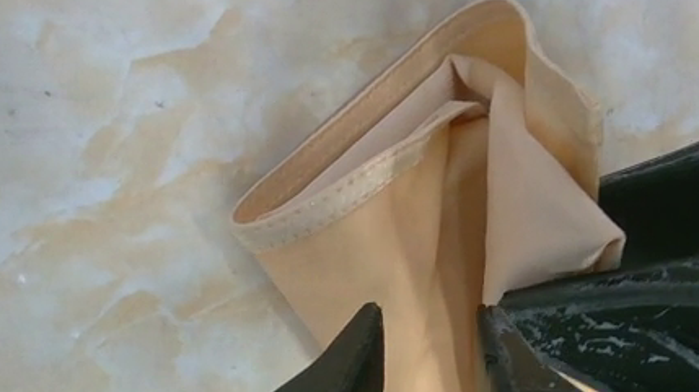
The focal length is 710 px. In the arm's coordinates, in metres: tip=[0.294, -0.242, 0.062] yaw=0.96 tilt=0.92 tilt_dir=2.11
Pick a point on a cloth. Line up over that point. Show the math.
Cloth: at (426, 209)
Going straight down, the gripper lands at: (348, 295)
Offset right in the picture ≈ 0.011 m
Offset up in the picture ≈ 0.025 m
Picture right, in the arm's axes = (cos(yaw), sin(yaw)) = (cos(0.96), sin(0.96)) = (0.574, 0.819)
Picture up, in the arm's axes = (-sin(yaw), cos(yaw)) = (-0.819, 0.574)
Move = offset right × picture right + offset up × picture up = 0.011 × (0.574, 0.819) + 0.025 × (-0.819, 0.574) = (-0.014, 0.023) m
Target = tip + move = (0.294, -0.242) + (-0.014, 0.023) = (0.280, -0.219) m
Distance to move = √((-0.014)² + 0.023²) = 0.027 m
Lined up already (within 0.02 m)? 0.027 ≥ 0.02, so no
